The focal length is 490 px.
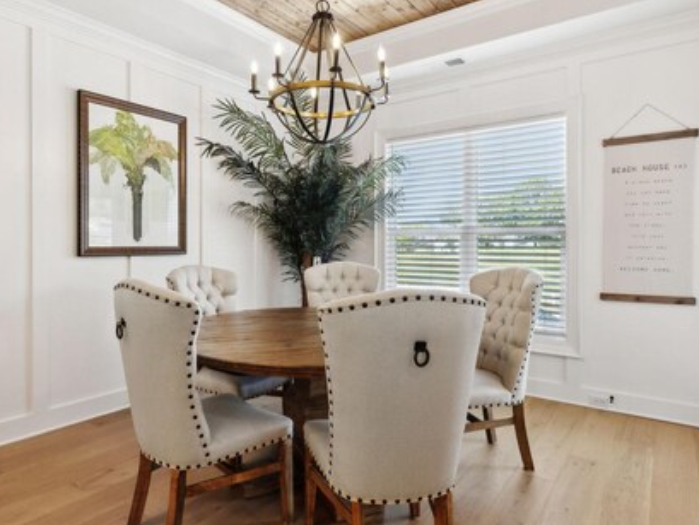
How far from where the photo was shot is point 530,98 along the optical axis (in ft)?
12.8

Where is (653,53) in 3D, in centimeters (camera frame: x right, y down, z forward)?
(202, -140, 343)

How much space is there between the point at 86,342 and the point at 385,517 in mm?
2302

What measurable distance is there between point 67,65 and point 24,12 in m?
0.36

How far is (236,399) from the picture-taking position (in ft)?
7.27

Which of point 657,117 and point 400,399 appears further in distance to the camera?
point 657,117

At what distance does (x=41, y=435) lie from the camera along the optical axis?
9.60 ft

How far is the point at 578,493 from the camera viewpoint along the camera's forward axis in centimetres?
241

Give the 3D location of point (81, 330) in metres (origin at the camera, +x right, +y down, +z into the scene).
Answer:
(-1.83, 0.46, 3.19)

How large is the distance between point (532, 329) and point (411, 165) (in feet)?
7.90

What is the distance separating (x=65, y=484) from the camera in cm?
232

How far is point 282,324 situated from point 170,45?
239 cm

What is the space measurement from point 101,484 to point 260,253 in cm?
260

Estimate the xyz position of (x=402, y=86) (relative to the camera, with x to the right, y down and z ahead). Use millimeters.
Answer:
(465, -1601, 4471)

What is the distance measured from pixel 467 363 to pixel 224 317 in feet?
5.66

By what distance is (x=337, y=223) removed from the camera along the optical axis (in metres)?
4.27

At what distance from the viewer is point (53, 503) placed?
7.04 ft

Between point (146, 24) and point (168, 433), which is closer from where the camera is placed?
point (168, 433)

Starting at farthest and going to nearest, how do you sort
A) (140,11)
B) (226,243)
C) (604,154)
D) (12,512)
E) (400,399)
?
(226,243) → (604,154) → (140,11) → (12,512) → (400,399)

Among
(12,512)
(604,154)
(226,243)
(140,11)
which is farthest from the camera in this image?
(226,243)

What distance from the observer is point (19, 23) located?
2780 millimetres

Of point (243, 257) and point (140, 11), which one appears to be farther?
point (243, 257)

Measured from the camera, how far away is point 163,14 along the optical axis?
3153mm
